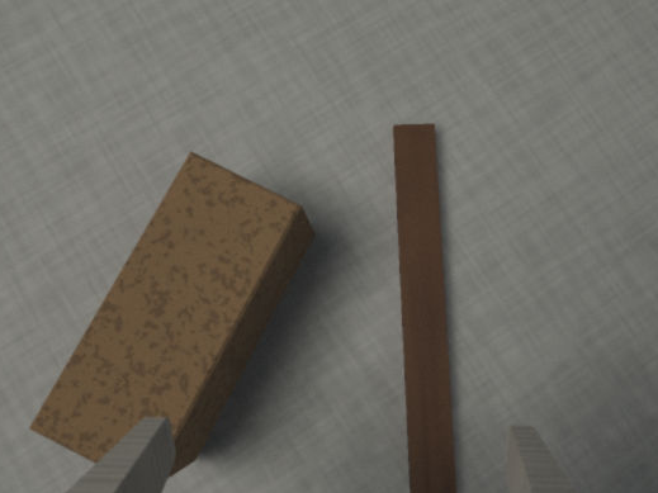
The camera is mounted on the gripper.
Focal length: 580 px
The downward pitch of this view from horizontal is 79 degrees.
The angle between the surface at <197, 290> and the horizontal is 0 degrees.
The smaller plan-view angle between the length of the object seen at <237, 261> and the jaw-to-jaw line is 65 degrees.
